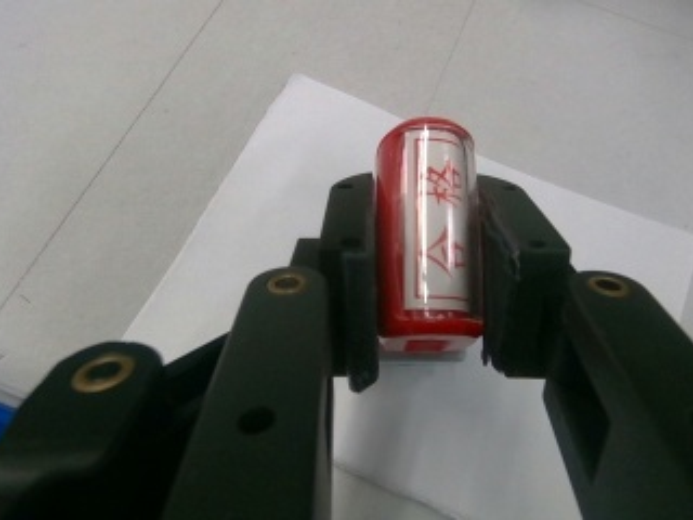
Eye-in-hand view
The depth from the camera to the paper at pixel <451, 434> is 125 millimeters.
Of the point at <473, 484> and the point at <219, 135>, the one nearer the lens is the point at <473, 484>.
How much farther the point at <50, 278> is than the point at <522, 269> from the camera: 65 millimeters.
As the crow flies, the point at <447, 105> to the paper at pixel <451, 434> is 112 millimeters.
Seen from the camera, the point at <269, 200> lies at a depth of 149 millimeters.
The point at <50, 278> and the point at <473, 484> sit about 133 millimeters from each other.
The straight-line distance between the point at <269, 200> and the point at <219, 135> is 33 millimeters.
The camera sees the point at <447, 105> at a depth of 167 millimeters.
